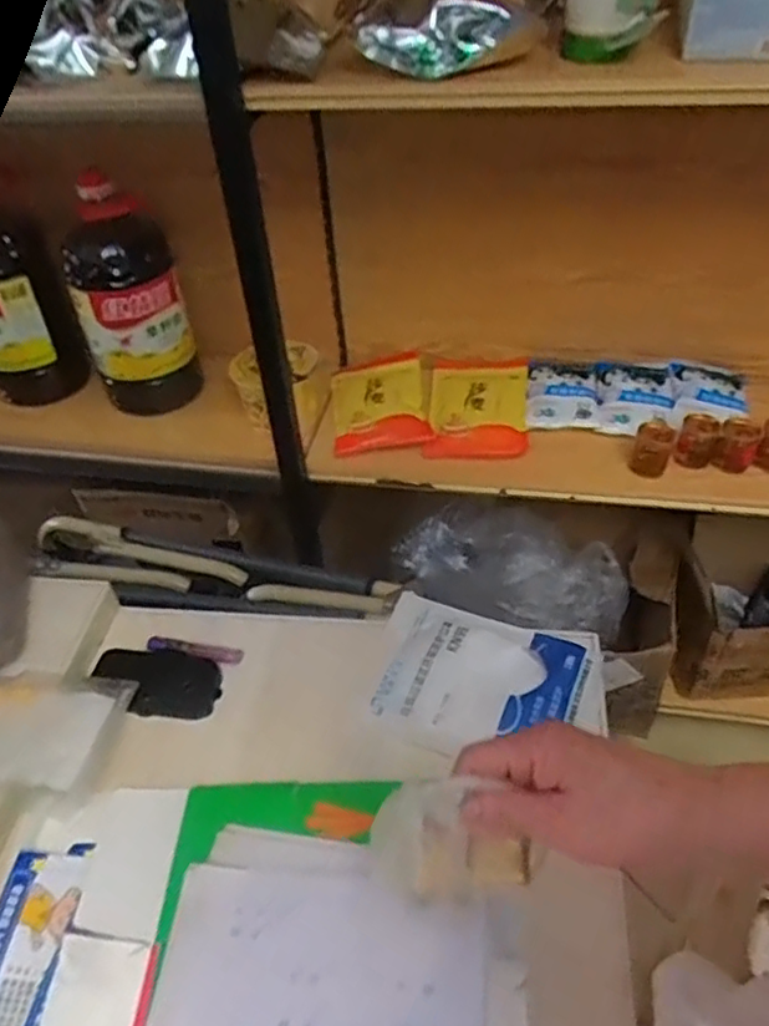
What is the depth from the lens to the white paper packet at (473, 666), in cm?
59.9
